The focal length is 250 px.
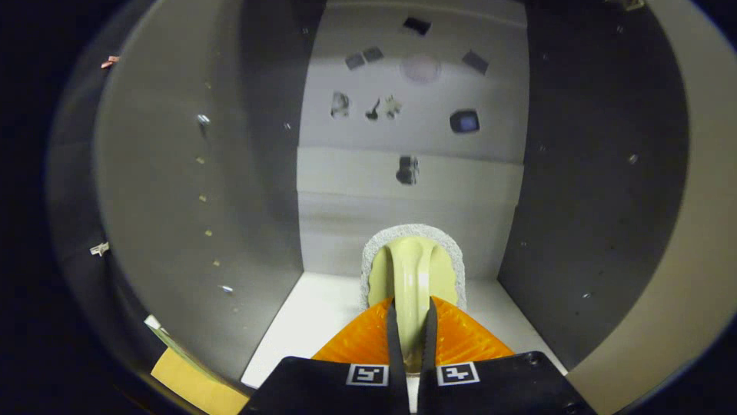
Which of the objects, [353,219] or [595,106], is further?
[353,219]

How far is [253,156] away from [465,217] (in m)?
0.31

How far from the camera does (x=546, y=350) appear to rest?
205mm

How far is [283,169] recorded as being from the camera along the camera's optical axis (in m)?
0.33

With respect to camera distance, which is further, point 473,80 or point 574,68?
point 473,80

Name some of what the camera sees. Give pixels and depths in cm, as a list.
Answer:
- cream handle (413, 274): 14.2 cm
- open cabinet (409, 197): 36.7 cm

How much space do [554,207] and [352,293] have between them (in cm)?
32.0

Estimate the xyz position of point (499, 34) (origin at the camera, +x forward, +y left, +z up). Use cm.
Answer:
(27.2, -19.5, 32.1)

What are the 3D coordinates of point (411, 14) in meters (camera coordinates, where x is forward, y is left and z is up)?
(0.280, -0.049, 0.349)

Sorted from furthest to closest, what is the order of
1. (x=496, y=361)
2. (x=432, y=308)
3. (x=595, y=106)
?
(x=595, y=106), (x=432, y=308), (x=496, y=361)

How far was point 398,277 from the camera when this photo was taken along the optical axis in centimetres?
14.2

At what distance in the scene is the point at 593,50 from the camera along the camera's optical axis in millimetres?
130

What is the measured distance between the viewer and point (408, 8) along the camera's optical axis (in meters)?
0.28

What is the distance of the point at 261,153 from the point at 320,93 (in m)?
0.15

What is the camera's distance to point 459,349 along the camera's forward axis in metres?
0.08

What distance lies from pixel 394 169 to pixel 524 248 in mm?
239

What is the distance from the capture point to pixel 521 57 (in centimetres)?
27.9

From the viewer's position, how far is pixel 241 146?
0.22m
